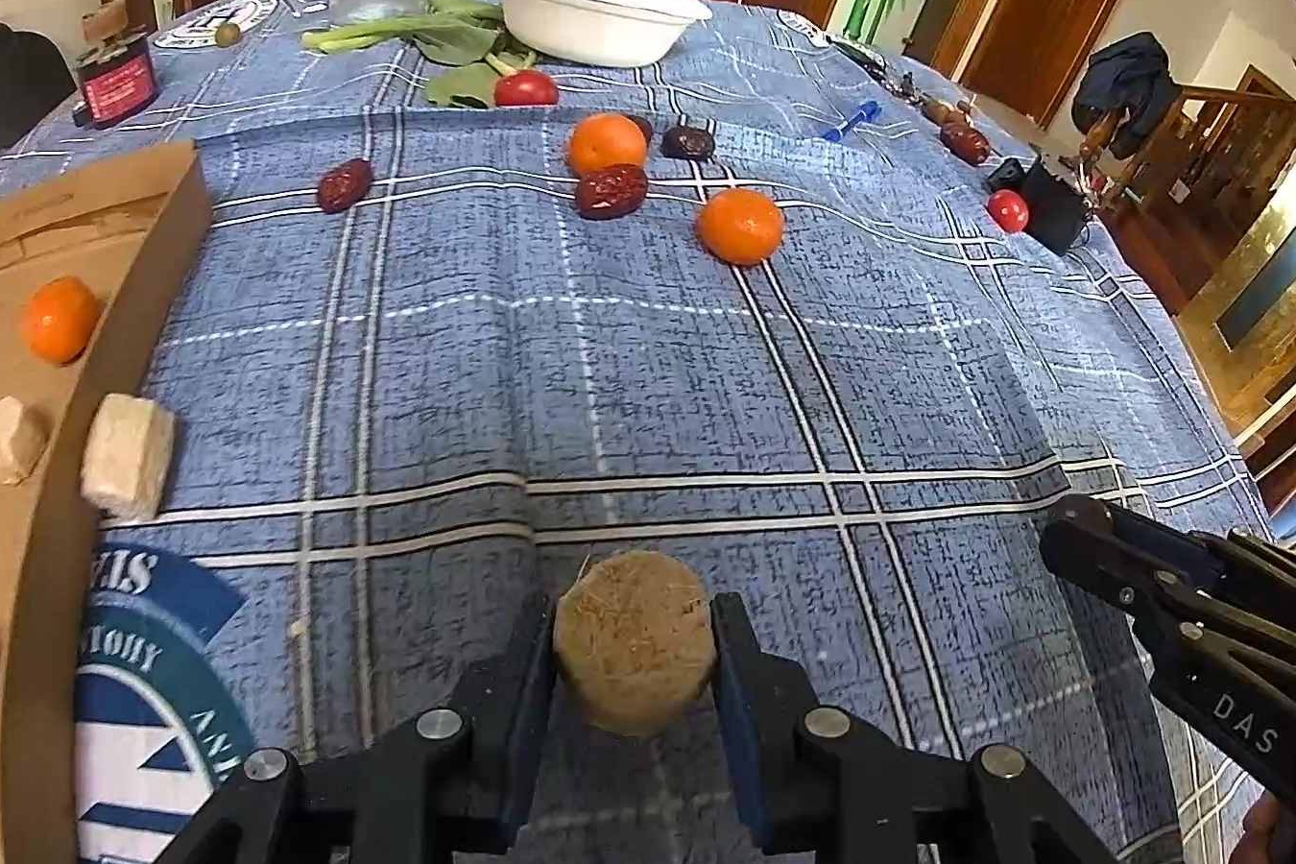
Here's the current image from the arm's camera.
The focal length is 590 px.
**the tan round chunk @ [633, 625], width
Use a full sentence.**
The tan round chunk @ [633, 625] is approximately 2.9 cm in width.

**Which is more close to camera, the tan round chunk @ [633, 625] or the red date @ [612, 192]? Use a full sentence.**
Of the tan round chunk @ [633, 625] and the red date @ [612, 192], the one in front from the camera's view is the tan round chunk.

